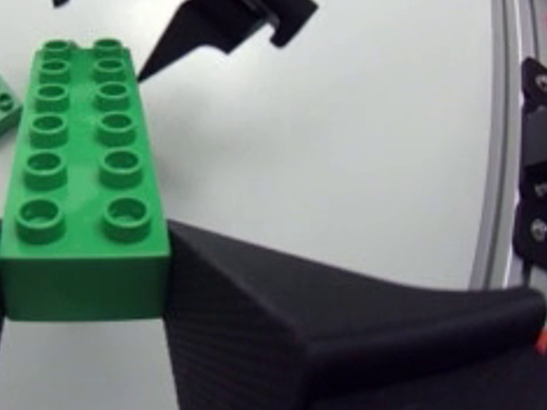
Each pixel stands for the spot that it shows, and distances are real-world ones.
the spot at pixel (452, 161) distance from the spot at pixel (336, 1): 15 cm.
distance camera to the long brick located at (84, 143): 11 cm.
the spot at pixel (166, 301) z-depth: 10 cm.
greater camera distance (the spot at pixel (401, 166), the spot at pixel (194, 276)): The spot at pixel (401, 166).
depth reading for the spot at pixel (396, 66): 39 cm.
